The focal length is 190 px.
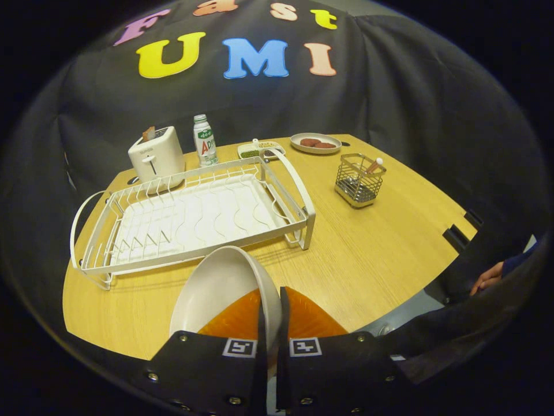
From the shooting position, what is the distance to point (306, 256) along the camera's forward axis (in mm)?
278

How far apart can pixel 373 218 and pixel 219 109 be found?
31.92 inches

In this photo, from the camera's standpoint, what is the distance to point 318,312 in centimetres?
9.7

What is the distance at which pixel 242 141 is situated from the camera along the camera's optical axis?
87.9 centimetres

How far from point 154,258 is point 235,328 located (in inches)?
7.52

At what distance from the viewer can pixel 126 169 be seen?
677mm

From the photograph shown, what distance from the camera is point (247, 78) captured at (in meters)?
0.682

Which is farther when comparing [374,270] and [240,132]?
[240,132]

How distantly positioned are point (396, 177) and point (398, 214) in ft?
0.728

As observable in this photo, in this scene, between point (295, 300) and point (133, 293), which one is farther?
point (133, 293)

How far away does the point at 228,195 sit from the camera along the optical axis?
1.364 ft

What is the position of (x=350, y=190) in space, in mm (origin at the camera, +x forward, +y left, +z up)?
(352, -143, 41)

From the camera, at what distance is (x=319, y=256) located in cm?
27.9

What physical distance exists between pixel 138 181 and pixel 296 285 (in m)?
0.612

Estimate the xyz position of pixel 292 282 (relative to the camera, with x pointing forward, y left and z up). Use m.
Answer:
(0.241, -0.022, -0.117)

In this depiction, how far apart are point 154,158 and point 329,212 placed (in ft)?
1.423

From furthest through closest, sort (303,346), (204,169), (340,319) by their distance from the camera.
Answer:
(204,169) → (340,319) → (303,346)

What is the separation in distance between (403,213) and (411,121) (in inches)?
33.50

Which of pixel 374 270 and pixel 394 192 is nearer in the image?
pixel 374 270

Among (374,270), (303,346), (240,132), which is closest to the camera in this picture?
(303,346)

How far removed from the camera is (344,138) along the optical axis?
0.802m

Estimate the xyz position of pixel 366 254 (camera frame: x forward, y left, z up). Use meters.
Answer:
(0.276, -0.146, -0.086)

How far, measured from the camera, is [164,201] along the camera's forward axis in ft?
1.332
